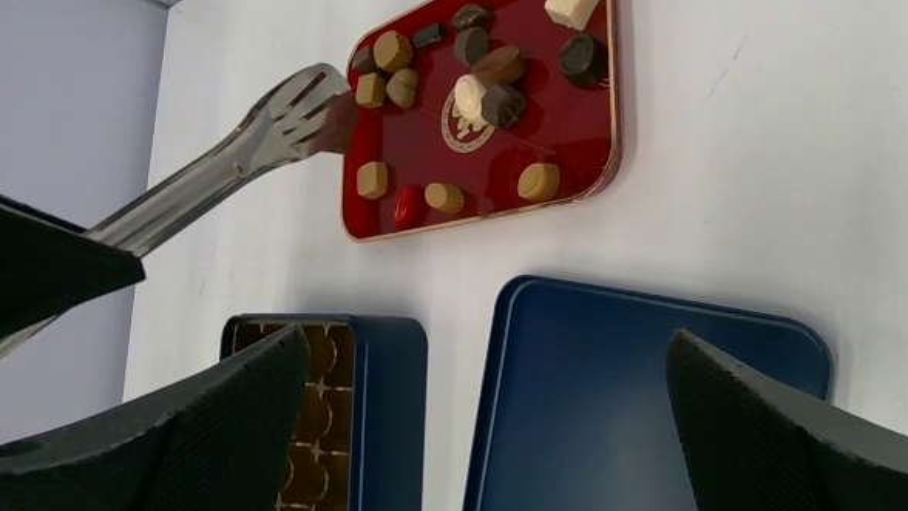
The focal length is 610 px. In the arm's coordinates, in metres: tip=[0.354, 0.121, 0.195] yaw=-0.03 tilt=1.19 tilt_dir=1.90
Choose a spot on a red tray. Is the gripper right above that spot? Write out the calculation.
Red tray: at (567, 127)
Spot straight below the gripper: (739, 362)
Error right in the image ≈ -0.089 m
Error up in the image ≈ 0.139 m
Image right, in the arm's axes = (cos(yaw), sin(yaw)) = (cos(-0.03), sin(-0.03)) = (1.000, -0.030)
Image up, in the arm's axes = (-sin(yaw), cos(yaw)) = (0.030, 1.000)
Move = error right · image right + error up · image up = -0.089 · (1.000, -0.030) + 0.139 · (0.030, 1.000) = (-0.085, 0.142) m
Goal = tip + move = (0.354, 0.121) + (-0.085, 0.142) = (0.269, 0.263) m
Length of the move = √((-0.085)² + 0.142²) = 0.165 m
Lined up (within 0.02 m)? 0.165 ≥ 0.02, so no
